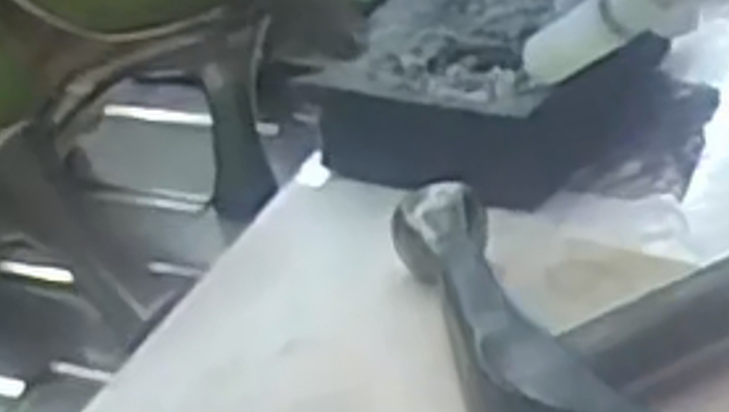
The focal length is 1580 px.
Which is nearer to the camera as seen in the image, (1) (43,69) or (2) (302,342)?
(2) (302,342)

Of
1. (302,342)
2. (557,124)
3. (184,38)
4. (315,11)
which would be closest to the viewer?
(302,342)

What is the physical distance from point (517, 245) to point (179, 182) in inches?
8.46

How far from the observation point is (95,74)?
599 mm

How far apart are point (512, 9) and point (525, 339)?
186 mm

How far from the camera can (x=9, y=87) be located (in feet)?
2.04

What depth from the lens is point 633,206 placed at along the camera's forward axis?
49.3 centimetres

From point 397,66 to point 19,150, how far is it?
12.7cm

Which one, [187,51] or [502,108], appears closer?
[502,108]

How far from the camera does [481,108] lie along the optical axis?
0.49m

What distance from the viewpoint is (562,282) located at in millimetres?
465

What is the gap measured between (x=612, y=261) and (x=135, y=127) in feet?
0.95

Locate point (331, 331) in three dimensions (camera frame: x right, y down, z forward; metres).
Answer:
(-0.009, 0.035, 0.444)

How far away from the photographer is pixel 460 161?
1.631ft

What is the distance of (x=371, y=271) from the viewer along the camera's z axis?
1.536ft

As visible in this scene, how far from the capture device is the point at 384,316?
44.9 centimetres

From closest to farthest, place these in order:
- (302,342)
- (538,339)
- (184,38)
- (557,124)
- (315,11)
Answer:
1. (538,339)
2. (302,342)
3. (557,124)
4. (184,38)
5. (315,11)

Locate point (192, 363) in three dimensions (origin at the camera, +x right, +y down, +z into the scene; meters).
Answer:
(-0.047, 0.043, 0.438)

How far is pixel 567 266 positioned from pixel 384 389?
7.9 centimetres

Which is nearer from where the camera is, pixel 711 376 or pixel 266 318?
pixel 711 376

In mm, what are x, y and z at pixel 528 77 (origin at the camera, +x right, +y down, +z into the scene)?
(52, -41, 504)

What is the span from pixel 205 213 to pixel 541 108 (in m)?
0.19

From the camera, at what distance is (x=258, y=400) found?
1.379 feet
